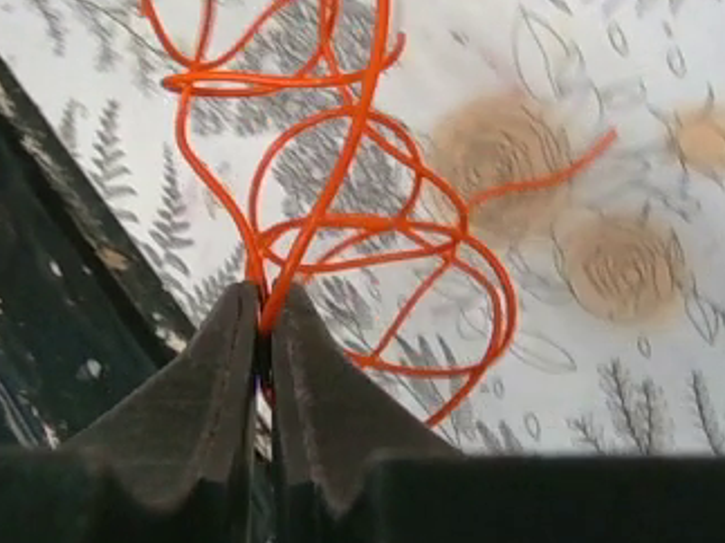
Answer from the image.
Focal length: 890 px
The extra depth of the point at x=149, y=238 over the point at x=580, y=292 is 0.060 m.
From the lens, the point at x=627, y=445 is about 0.238 m away.
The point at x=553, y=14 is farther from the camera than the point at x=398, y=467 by 0.201 m.
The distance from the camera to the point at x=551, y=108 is 0.238 m.
